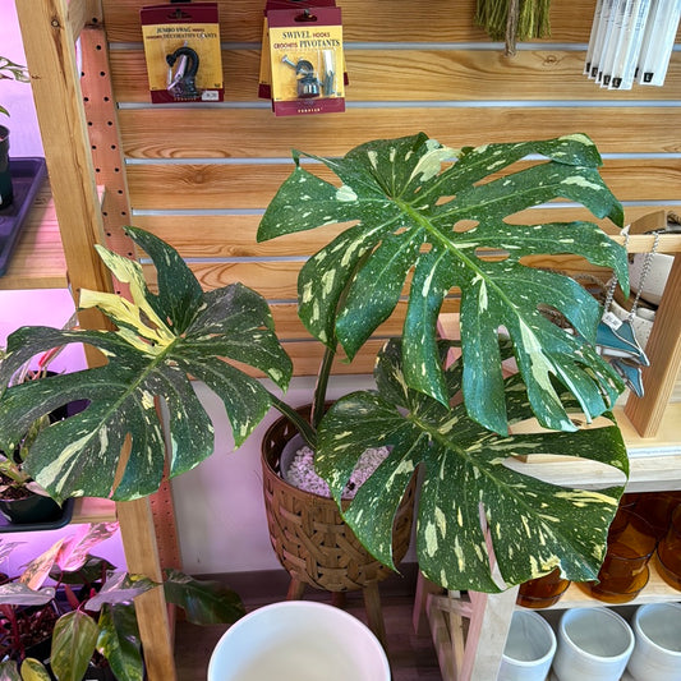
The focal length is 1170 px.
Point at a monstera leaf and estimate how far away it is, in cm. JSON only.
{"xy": [450, 256], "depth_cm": 163.4}
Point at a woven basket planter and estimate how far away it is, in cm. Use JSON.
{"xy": [321, 527], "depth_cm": 196.9}
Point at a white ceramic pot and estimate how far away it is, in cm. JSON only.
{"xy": [528, 648], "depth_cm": 223.1}
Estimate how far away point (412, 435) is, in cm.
179.9
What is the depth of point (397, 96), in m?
1.960
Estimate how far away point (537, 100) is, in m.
1.996
